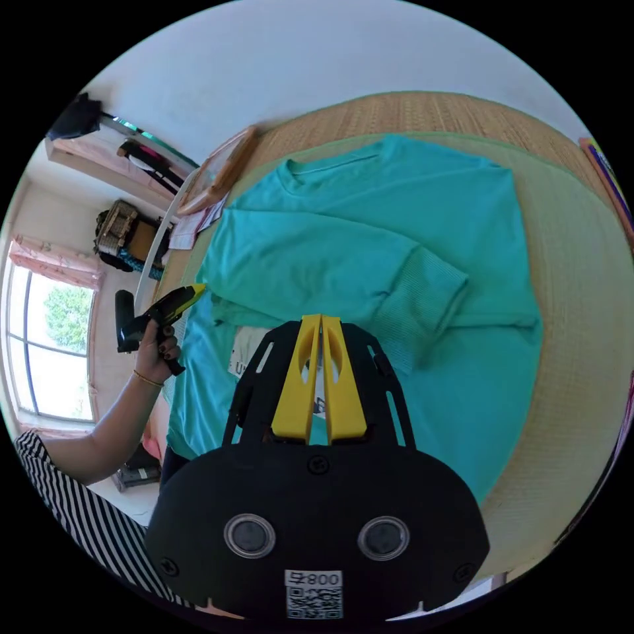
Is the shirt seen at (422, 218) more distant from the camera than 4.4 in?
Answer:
yes
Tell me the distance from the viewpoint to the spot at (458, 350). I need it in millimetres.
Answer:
around 189 mm
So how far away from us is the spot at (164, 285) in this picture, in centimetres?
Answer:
around 69.6 cm
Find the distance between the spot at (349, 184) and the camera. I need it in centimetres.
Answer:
around 29.5 cm
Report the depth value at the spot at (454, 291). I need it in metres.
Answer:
around 0.195 m
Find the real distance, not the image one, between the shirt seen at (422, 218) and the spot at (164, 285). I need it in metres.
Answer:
around 1.012 m
